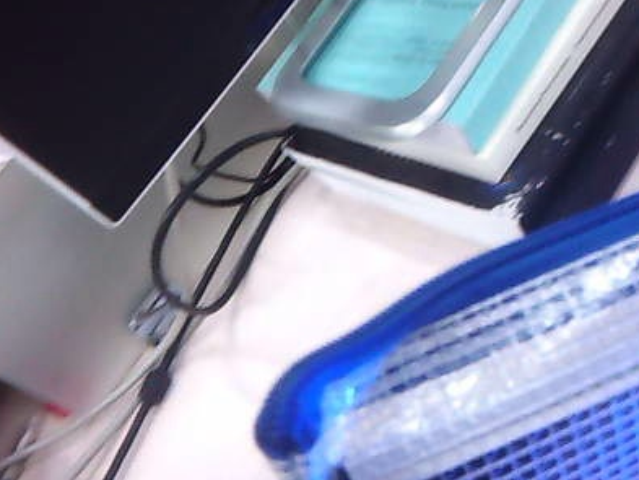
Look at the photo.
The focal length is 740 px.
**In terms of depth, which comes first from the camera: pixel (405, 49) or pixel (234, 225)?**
Pixel (405, 49)

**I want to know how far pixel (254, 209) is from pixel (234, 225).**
0.8 inches

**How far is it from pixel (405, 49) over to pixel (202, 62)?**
5.4 inches

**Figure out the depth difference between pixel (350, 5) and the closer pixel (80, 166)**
6.6 inches

